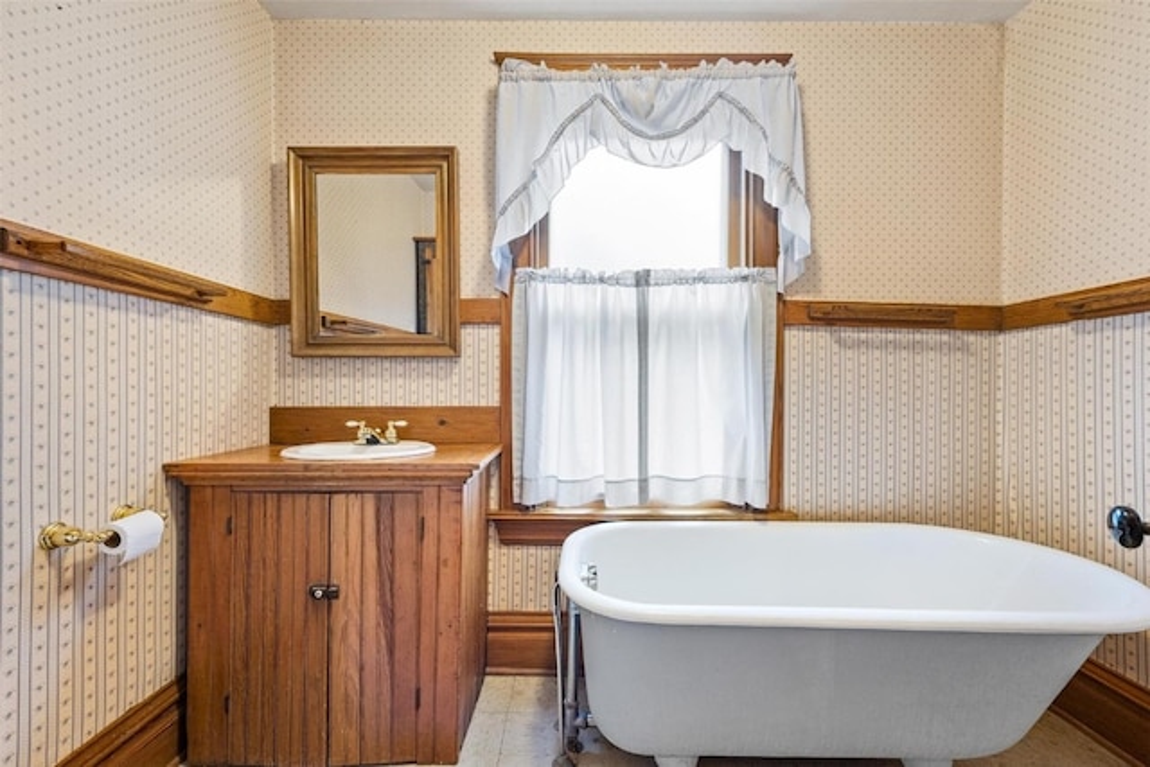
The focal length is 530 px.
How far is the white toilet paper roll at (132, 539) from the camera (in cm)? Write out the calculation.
Opposite edges: (99, 544), (160, 544)
Actual span ≈ 13.2 cm
Span in pixels = 160 − 99 = 61 px
Distance from the camera = focal length × actual span / span in pixels = 530 × 13.2 / 61 = 114.7 cm
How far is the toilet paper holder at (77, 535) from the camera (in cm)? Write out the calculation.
Opposite edges: (40, 547), (166, 514)
Actual span ≈ 26.7 cm
Span in pixels = √((166 − 40)² + (547 − 514)²) = 130 px
Distance from the camera = focal length × actual span / span in pixels = 530 × 26.7 / 130 = 108.9 cm
